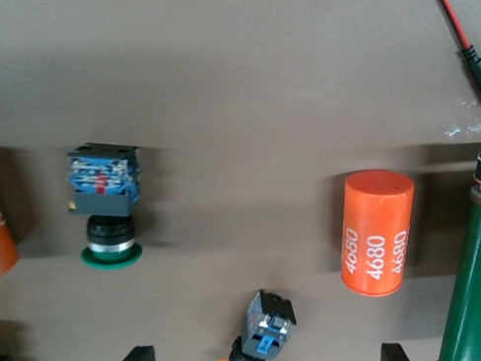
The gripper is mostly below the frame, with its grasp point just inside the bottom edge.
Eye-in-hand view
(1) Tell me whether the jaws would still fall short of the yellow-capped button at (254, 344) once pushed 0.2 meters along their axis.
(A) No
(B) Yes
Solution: A
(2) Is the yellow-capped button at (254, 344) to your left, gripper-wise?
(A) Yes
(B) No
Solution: A
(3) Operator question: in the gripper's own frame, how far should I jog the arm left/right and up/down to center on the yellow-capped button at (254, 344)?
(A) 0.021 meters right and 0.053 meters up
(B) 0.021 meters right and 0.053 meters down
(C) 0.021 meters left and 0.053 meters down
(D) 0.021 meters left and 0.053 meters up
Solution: C
